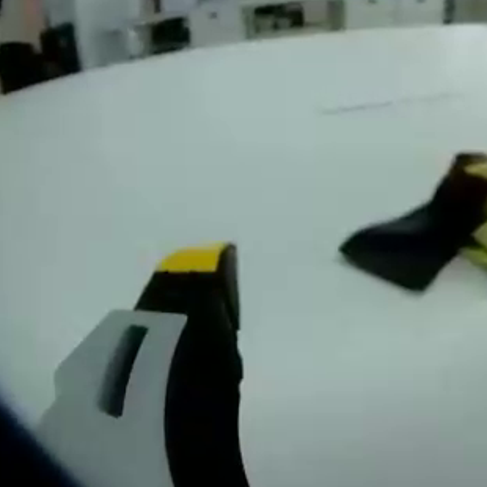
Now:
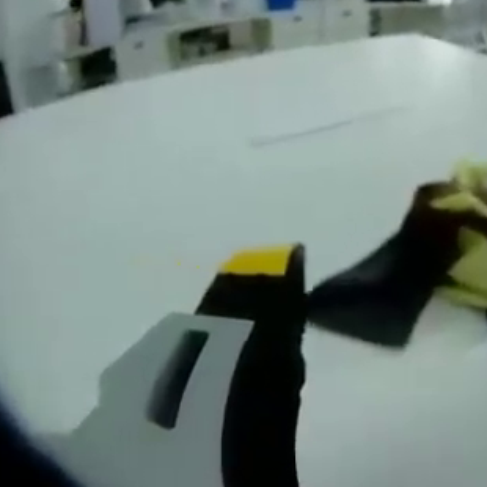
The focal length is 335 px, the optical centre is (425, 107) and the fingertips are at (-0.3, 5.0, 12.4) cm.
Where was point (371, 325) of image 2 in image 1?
[400, 272]
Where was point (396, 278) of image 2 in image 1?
[431, 233]
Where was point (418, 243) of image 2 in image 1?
[452, 205]
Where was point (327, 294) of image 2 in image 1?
[367, 240]
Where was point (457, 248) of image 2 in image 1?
[483, 213]
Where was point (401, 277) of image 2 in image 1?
[435, 232]
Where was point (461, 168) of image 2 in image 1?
out of view
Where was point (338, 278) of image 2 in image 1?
[383, 226]
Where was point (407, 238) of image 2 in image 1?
[443, 197]
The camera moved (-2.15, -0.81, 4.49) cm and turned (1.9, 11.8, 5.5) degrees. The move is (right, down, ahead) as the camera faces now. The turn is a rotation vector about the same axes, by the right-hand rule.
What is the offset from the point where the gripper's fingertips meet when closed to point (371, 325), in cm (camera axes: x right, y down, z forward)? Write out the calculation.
In image 1: (400, 272)
Lens distortion: too large to triangulate
Depth: about 21.1 cm
Right of the camera: about -4.1 cm
Down from the camera: about 16.5 cm
Offset = (right, down, depth) - fingertips = (-4.1, 16.5, 21.1) - (-0.3, 5.0, 12.4) = (-3.8, 11.5, 8.7) cm
Between the fingers? no
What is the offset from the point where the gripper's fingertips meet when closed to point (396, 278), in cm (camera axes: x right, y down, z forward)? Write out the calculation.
In image 1: (431, 233)
Lens distortion: too large to triangulate
Depth: about 25.0 cm
Right of the camera: about -2.4 cm
Down from the camera: about 14.2 cm
Offset = (right, down, depth) - fingertips = (-2.4, 14.2, 25.0) - (-0.3, 5.0, 12.4) = (-2.1, 9.2, 12.6) cm
Between the fingers? no
